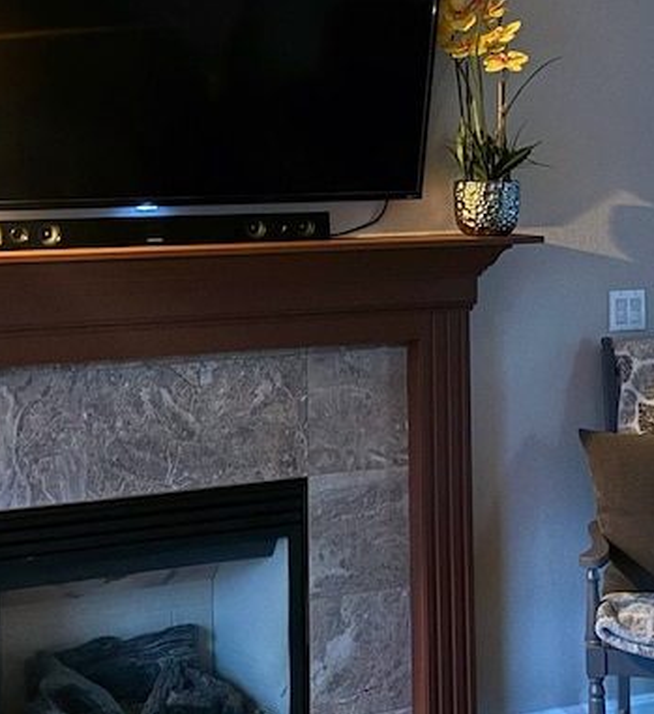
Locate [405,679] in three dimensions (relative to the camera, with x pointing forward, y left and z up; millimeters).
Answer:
(3687, -190, -779)

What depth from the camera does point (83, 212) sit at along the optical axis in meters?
3.29

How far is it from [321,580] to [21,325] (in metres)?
0.96

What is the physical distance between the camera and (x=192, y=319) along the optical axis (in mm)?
3334

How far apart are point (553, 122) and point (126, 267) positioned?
3.95 feet

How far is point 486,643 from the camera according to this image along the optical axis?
3840 millimetres

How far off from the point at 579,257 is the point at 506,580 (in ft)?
2.74

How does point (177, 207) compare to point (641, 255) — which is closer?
point (177, 207)

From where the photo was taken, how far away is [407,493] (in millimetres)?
3654

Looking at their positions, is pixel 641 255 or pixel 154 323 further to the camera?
pixel 641 255

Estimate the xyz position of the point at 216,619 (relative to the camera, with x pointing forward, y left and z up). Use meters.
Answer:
(3.73, 0.27, -0.64)

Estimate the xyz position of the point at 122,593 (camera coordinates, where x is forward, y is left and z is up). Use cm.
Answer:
(362, 49, -56)

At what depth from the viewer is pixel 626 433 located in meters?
3.75

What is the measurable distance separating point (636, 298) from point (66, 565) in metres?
1.60

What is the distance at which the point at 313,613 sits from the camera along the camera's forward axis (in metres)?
3.58

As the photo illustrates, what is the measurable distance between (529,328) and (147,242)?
1064 millimetres

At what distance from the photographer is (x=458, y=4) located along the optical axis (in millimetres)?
3491

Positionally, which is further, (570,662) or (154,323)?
(570,662)

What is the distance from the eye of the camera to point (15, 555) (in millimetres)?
3304

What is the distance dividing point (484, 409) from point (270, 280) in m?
0.72

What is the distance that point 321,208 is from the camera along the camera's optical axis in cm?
357
